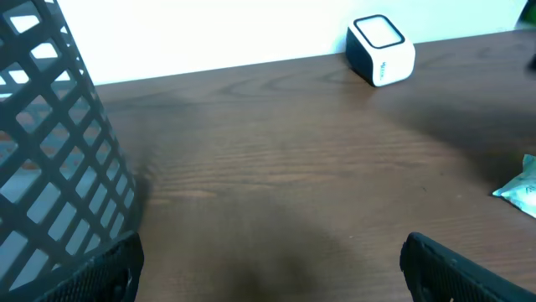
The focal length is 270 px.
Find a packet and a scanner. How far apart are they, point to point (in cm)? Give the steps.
Packet: at (523, 189), depth ≈ 29.6 cm
Scanner: at (381, 50), depth ≈ 44.8 cm
Offset in the image plane ≈ 22.8 cm
Depth offset = 44.8 - 29.6 = 15.2 cm
Straight-line distance = sqrt(offset in the image plane^2 + depth offset^2) = sqrt(22.8^2 + 15.2^2) = 27.4 cm
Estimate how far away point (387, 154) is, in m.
0.374
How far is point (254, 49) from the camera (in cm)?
57.1
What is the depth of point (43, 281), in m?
0.062
